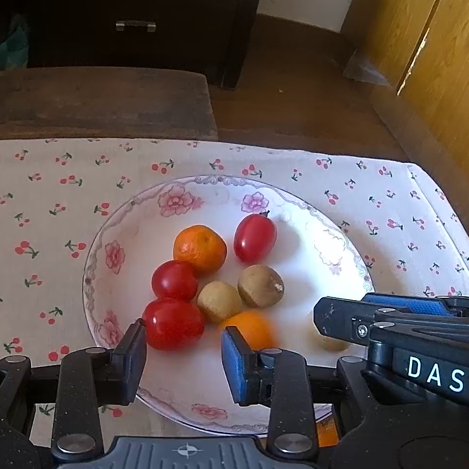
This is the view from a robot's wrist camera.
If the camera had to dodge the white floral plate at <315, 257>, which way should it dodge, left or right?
Left
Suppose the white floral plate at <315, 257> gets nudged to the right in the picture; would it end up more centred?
No
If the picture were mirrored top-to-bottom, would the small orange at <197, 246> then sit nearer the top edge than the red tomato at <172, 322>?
No
